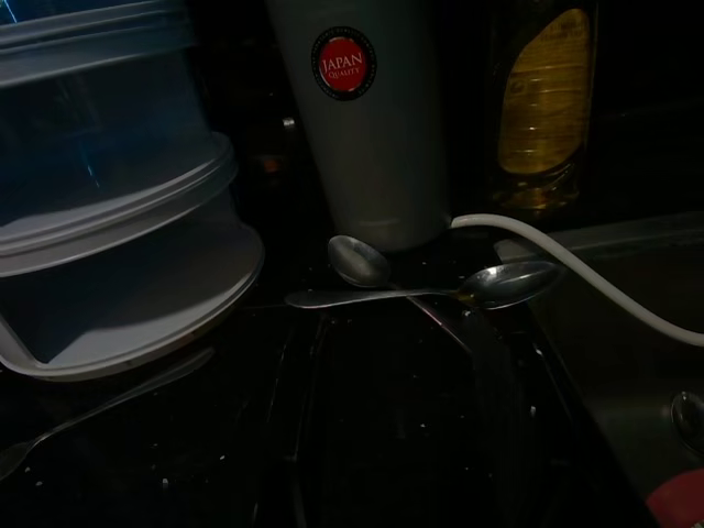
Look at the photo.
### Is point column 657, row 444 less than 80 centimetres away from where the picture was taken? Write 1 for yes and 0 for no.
1

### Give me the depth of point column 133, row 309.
I'd say 0.35 metres.

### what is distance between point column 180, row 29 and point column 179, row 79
Approximately 0.09 metres.

